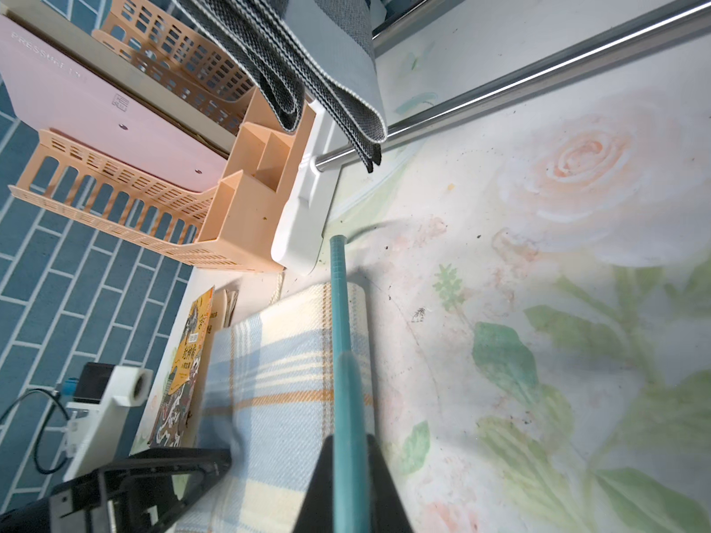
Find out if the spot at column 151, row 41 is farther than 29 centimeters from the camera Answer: yes
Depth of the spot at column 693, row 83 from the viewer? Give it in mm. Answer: Close to 176 millimeters.
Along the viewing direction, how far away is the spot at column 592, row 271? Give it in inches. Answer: The depth is 6.8 inches.
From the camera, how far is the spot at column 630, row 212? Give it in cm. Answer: 17.2 centimeters or so.
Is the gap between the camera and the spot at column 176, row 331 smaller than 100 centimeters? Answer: yes
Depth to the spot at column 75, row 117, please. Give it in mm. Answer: 346 millimeters, roughly.
